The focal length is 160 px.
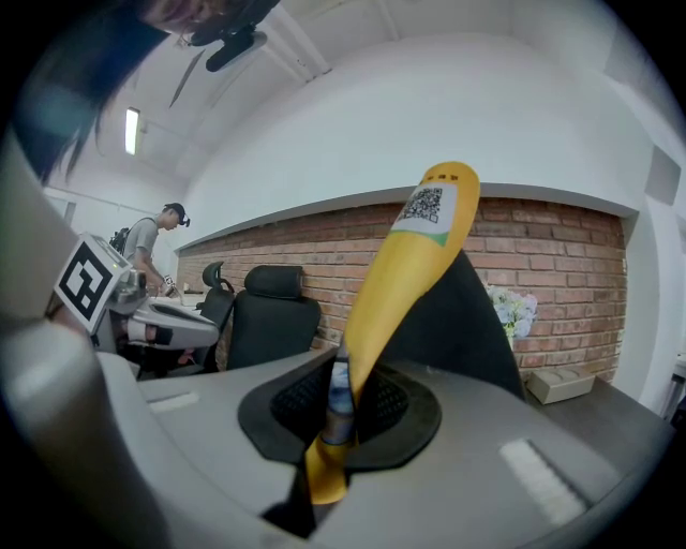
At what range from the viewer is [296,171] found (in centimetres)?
73.6

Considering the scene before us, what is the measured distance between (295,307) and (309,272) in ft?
0.609

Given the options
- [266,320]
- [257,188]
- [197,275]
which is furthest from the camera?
[197,275]

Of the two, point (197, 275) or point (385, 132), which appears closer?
point (385, 132)

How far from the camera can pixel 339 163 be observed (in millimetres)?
618

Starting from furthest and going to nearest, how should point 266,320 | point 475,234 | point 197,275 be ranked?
point 197,275
point 266,320
point 475,234

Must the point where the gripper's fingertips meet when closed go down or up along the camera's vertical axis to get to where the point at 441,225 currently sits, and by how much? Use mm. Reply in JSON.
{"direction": "up", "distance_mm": 80}

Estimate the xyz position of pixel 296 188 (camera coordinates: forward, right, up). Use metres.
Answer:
(0.721, -0.245, 0.405)

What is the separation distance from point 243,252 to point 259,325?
684mm

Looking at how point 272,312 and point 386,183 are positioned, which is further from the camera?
point 272,312

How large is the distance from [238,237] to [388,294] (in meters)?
1.470

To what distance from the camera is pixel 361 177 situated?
563 millimetres

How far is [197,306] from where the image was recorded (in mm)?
1087

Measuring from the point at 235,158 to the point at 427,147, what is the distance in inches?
66.19

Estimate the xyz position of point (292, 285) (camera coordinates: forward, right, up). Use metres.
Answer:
(0.710, -0.247, -0.065)

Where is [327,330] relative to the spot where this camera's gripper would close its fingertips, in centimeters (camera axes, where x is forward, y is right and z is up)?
(61.9, -8.3, -22.3)

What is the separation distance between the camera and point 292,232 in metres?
0.891

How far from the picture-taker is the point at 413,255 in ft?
0.275

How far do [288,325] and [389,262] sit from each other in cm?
71.4

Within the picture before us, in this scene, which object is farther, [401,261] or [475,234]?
[475,234]

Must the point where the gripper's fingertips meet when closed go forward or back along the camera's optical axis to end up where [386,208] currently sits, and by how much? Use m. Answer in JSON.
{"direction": "forward", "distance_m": 0.549}

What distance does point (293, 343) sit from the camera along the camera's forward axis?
657 mm

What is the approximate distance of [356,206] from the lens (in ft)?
2.178

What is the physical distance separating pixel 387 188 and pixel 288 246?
621mm

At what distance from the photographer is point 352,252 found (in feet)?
2.327

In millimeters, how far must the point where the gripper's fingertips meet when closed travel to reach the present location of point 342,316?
610

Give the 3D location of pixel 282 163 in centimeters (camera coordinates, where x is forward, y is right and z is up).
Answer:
(80.5, -37.4, 62.7)
